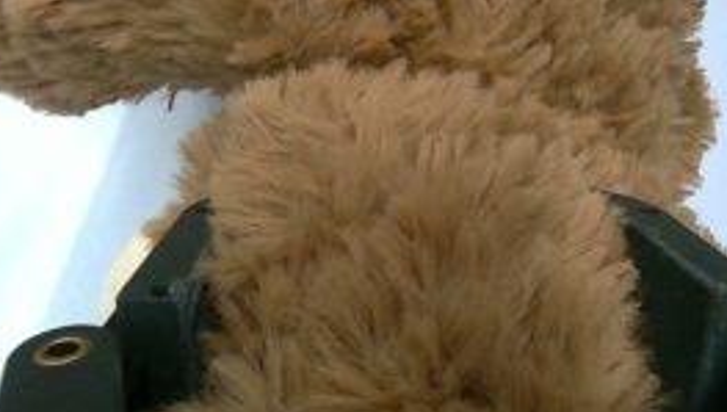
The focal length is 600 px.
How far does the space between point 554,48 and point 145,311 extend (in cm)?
8.5

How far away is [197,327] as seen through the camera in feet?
0.259

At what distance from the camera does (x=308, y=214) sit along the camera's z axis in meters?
0.086

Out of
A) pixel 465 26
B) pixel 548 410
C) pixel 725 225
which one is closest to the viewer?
pixel 548 410

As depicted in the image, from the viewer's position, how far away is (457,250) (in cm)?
8.2

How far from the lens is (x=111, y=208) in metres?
0.221

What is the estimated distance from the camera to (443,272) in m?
0.080

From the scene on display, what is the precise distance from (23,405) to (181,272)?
0.080 feet

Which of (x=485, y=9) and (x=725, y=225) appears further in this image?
(x=725, y=225)

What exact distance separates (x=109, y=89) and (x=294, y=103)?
0.068 meters

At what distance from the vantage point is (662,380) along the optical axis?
78mm

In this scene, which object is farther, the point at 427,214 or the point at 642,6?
the point at 642,6

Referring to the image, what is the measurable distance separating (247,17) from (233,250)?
0.150 ft

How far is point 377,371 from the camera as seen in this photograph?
0.075m

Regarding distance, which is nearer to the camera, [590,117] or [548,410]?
[548,410]

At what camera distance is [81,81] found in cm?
13.5

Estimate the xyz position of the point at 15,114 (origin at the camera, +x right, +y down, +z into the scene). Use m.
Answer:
(-0.144, -0.038, 0.246)

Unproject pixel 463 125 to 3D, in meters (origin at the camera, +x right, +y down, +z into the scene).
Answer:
(0.015, -0.012, 0.093)

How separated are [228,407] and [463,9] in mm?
80

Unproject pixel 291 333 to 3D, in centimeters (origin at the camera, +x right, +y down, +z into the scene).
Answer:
(-0.9, 1.6, 7.8)

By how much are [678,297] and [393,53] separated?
6.3 centimetres

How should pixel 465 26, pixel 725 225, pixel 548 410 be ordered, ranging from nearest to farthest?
pixel 548 410
pixel 465 26
pixel 725 225

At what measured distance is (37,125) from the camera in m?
0.242
